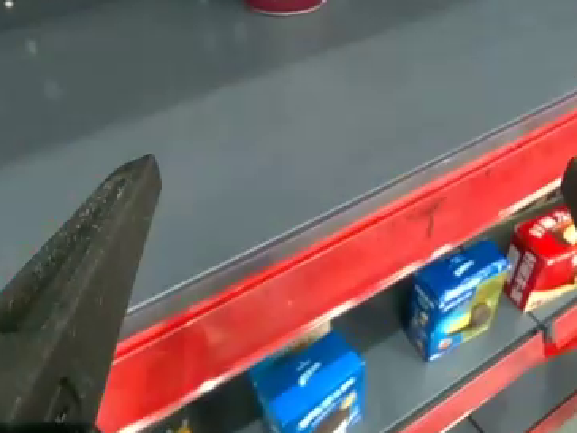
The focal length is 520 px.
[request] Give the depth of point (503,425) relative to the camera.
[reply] It's about 82.6 cm away.
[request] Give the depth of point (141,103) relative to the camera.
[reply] It's about 29.7 cm away.
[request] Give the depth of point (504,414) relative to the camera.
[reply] It's about 83.4 cm away.
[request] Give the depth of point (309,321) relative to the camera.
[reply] It's about 23.9 cm away.
